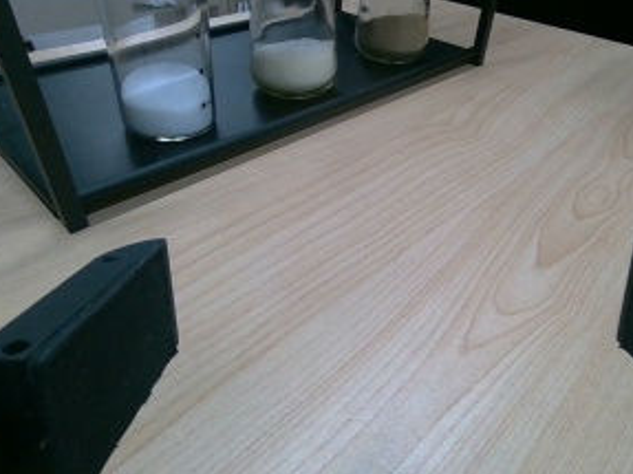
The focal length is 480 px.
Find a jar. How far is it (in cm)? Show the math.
Position in the image: (292, 16)
Edges: (250, 30), (334, 30)
Size in pixels = 334 − 250 = 84 px
Actual size ≈ 6.2 cm
Depth = focal length × actual size / size in pixels = 480 × 6.2 / 84 = 35.4 cm
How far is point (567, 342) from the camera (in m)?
0.202
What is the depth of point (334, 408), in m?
0.169
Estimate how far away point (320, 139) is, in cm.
33.8
